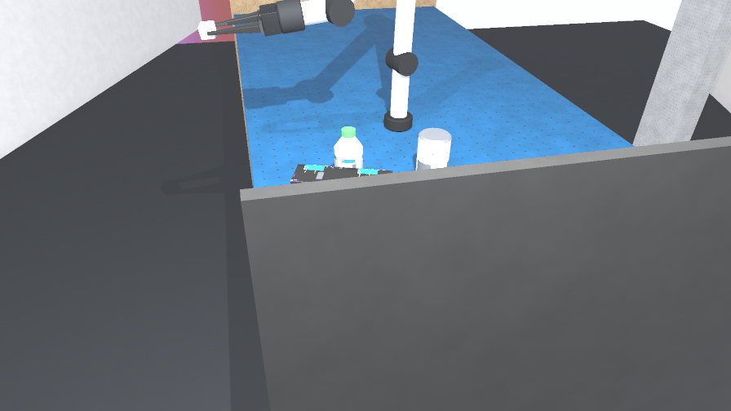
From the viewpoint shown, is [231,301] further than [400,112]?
Yes

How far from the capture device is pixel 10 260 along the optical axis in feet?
7.809

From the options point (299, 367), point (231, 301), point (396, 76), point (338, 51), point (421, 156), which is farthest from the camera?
point (231, 301)

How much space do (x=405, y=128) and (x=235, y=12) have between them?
142.4cm

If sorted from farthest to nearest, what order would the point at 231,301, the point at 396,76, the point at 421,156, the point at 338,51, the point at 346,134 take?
1. the point at 231,301
2. the point at 338,51
3. the point at 396,76
4. the point at 421,156
5. the point at 346,134

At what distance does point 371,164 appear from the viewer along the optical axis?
4.153ft

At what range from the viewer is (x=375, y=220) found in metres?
0.515

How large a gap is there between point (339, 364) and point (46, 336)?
1.869 metres

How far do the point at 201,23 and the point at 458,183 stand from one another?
0.781 metres

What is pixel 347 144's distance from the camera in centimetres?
110.3

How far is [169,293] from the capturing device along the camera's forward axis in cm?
221.7

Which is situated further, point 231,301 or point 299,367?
point 231,301

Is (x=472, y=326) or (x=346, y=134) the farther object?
(x=346, y=134)

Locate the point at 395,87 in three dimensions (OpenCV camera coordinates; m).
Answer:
(0.079, -0.311, 1.364)

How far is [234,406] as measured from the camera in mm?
1771

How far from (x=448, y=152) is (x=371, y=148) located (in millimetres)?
245

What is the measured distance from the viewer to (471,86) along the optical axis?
1708mm

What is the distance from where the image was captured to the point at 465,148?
4.415 feet

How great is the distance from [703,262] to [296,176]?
0.721 m

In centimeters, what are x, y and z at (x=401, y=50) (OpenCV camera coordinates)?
(9.2, -39.0, 130.5)

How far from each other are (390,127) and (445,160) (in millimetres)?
292

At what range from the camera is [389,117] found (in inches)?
55.50

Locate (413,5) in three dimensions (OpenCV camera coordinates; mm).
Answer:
(116, -485, 1252)
